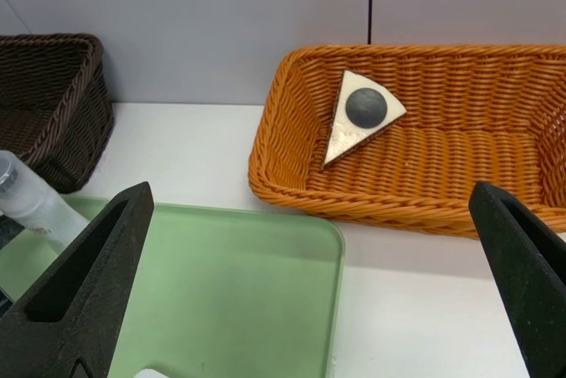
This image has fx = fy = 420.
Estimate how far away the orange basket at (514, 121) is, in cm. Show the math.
Actual size ≈ 18.1 cm
Edges: (447, 46), (448, 234)
Apparent size = sqrt((448 - 447)^2 + (234 - 46)^2) = 188 px
Depth = focal length * actual size / apparent size = 420 * 18.1 / 188 = 40.4 cm
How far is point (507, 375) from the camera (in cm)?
32.1
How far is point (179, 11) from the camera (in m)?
0.437
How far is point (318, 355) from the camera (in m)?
0.349
